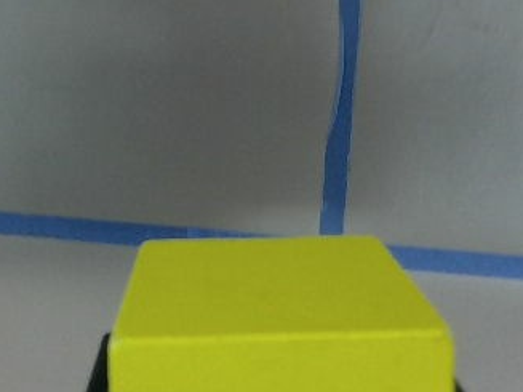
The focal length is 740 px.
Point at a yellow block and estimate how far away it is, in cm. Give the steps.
Location: (272, 360)
Opposite edges: (109, 360), (451, 360)
Size in pixels = 451 - 109 = 342 px
Real size ~ 4.8 cm
Depth = focal length * real size / size in pixels = 740 * 4.8 / 342 = 10.4 cm
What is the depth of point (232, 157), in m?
0.313
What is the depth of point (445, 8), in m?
0.301
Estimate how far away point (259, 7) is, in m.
0.307
